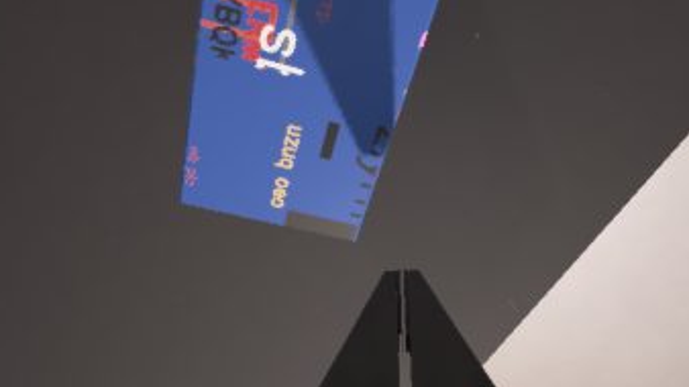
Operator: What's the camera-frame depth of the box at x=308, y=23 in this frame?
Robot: 11.7 centimetres.
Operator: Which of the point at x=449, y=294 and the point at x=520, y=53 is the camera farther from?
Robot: The point at x=449, y=294.
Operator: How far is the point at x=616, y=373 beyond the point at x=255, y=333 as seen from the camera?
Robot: 129.5 centimetres.
